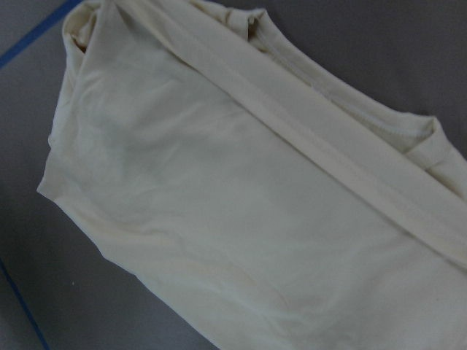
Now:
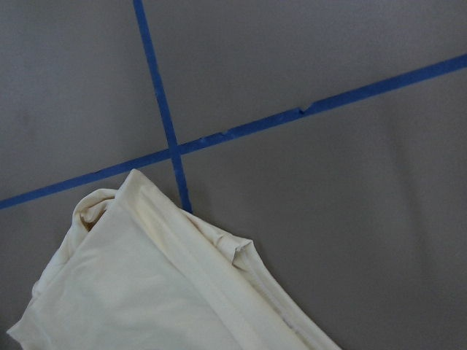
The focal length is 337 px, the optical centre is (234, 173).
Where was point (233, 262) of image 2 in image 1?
[250, 42]
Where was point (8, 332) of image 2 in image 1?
[38, 189]
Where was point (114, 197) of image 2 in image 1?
[100, 4]
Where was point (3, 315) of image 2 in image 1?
[29, 178]
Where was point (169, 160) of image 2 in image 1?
out of view
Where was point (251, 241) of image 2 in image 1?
[264, 10]
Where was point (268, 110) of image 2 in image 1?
out of view
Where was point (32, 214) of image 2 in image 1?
[25, 62]
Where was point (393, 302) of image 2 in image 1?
[439, 31]
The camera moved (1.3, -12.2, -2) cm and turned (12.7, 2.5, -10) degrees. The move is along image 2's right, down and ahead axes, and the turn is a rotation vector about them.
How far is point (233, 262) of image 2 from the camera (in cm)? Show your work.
Match in image 1: (250, 42)
Lens distortion: small
Without the rotation = (250, 42) rotated by (-12.7, -2.5, 10) degrees = (250, 125)
Shift in y = 125 − 262 = -137 px
Pixels from centre = 125 − 173 = -48 px
Depth = (focal length × move down − pixels from centre × move ahead) / shift = (337 × (-12.2) − (-48) × (-2)) / (-137) = (-4111.4 − 96) / (-137) = -4207.4 / (-137) = 30.7 cm
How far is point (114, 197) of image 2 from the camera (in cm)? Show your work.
Match in image 1: (100, 4)
Lens distortion: small
Without the rotation = (100, 4) rotated by (-12.7, -2.5, 10) degrees = (118, 67)
Shift in y = 67 − 197 = -130 px
Pixels from centre = 67 − 173 = -106 px
Depth = (focal length × move down − pixels from centre × move ahead) / shift = (337 × (-12.2) − (-106) × (-2)) / (-130) = (-4111.4 − 212) / (-130) = -4323.4 / (-130) = 33.3 cm
